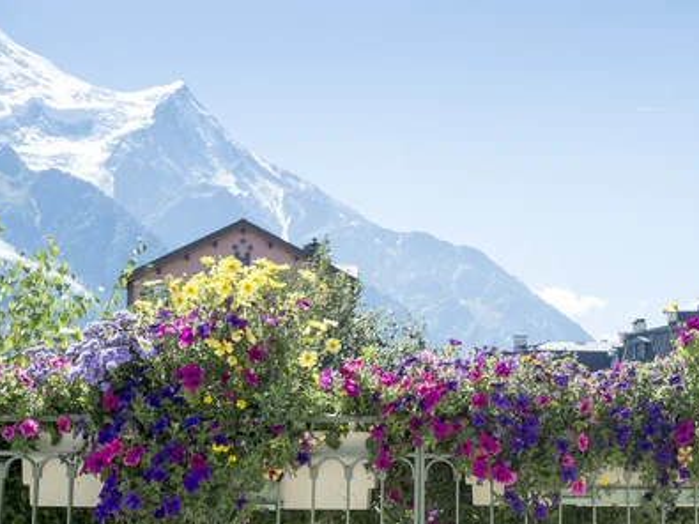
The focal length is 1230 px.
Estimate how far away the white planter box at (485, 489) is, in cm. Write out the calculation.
Edges: (471, 491), (504, 491)
Real span ≈ 14.8 cm
Apparent span = 504 - 471 = 33 px
Distance = focal length · real span / apparent span = 1230 · 14.8 / 33 = 551.6 cm
